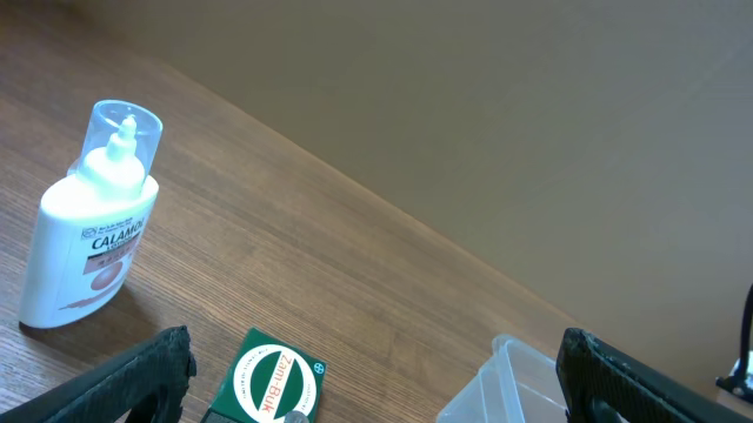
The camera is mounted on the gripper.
Give me the width of the white calamine bottle, please. Measure in meters.
I'd estimate 0.054 m.
Seen from the camera, which is farther off, the container at pixel (513, 391) or the white calamine bottle?
That would be the container.
For this image, determine the depth of the green box. Measure in meters.
Maybe 0.239 m.
